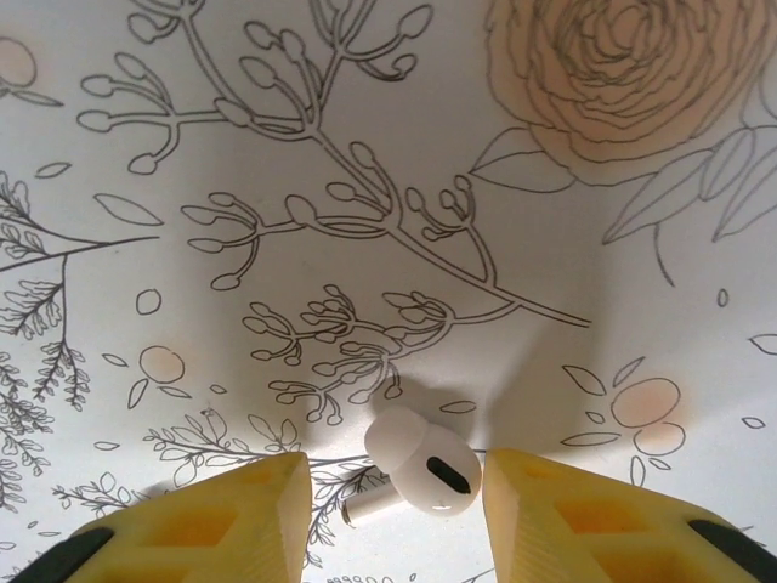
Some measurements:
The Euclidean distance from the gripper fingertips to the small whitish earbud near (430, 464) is 0.009 m.
